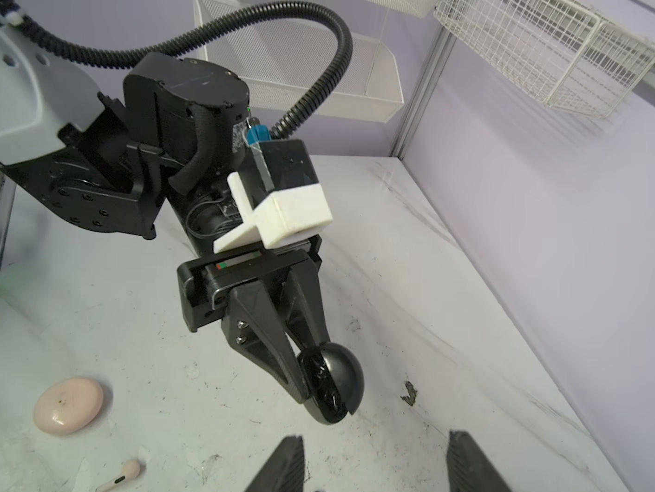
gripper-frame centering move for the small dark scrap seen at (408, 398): Right: 1.8 in, down: 10.0 in.
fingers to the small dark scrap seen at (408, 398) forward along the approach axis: 10.1 in.
